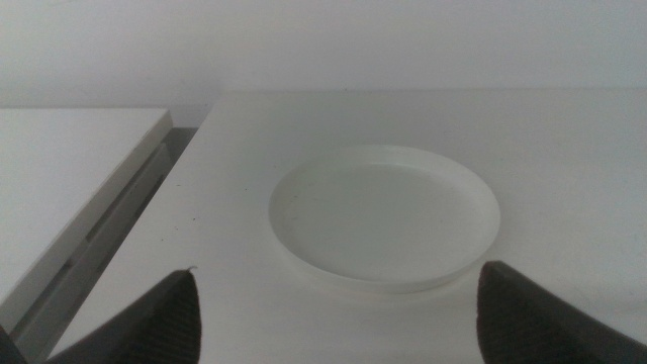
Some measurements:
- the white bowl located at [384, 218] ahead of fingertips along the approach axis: 24.6 centimetres.
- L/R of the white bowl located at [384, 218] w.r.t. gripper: Right.
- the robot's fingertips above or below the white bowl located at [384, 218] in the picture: Below.
